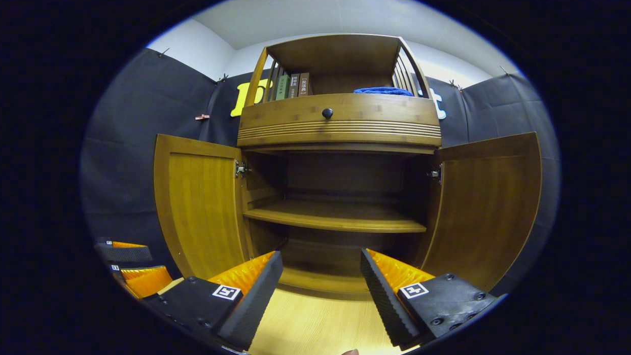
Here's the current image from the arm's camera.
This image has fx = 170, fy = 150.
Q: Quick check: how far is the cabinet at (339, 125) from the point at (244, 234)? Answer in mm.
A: 436 millimeters
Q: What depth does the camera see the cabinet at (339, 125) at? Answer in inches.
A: 13.5 inches
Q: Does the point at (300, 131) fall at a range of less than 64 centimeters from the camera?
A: yes
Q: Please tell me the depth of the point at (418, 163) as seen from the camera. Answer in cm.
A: 44.9 centimeters
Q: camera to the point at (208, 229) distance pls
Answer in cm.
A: 29.8 centimeters
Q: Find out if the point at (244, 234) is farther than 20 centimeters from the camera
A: yes
